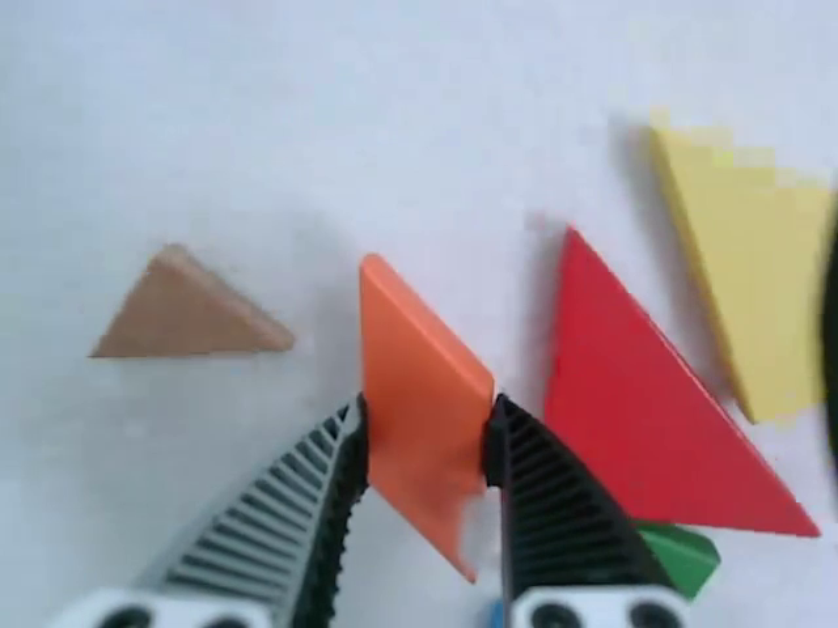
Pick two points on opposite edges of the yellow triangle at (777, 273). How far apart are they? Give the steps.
Physical span ≈ 6.4 cm
Opposite edges: (727, 131), (821, 399)
Span in pixels = √((821 − 727)² + (399 − 131)²) = 284 px
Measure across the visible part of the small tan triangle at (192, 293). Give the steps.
Physical span ≈ 2.4 cm
Opposite edges: (192, 254), (192, 356)
Span in pixels = 356 − 254 = 102 px
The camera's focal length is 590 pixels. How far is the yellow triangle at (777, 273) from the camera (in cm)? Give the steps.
Depth = focal length × physical span / span in pixels = 590 × 6.4 / 284 = 13.3 cm
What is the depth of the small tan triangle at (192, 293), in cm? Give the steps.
Depth = focal length × physical span / span in pixels = 590 × 2.4 / 102 = 13.9 cm
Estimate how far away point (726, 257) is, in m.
0.121
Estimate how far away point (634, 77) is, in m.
0.119
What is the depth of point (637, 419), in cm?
13.5
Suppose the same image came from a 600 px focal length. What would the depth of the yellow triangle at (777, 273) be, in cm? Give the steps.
Depth = focal length × physical span / span in pixels = 600 × 6.4 / 284 = 13.5 cm
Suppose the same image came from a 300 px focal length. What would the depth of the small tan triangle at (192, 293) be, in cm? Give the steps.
Depth = focal length × physical span / span in pixels = 300 × 2.4 / 102 = 7.1 cm
